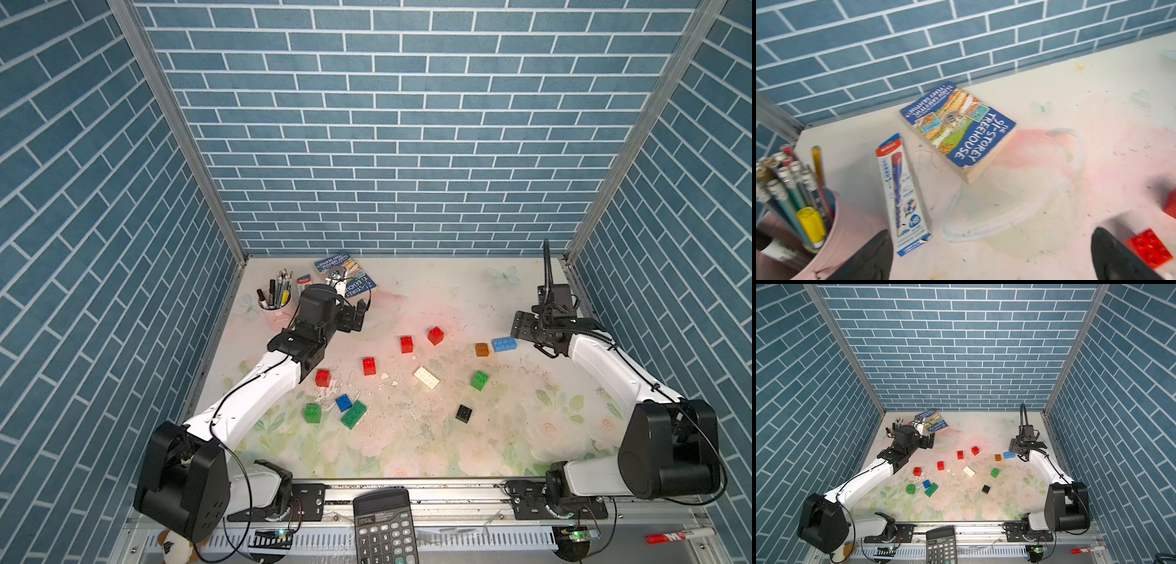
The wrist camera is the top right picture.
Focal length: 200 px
Along the gripper's pointing direction, the pink pen cup at (773, 263) lies ahead of the fingertips by 67 mm.
In the wrist camera view, aligning the jaws with the pink pen cup at (773, 263) takes a move of 240 mm to the left and 145 mm down.
The side offset from the fingertips to the pencil box at (904, 197) works out to 139 mm to the left.
Along the tool axis, the book at (959, 126) sits beyond the tool tip by 261 mm.
The lateral offset of the book at (959, 126) from the gripper fingertips is 58 mm to the left.
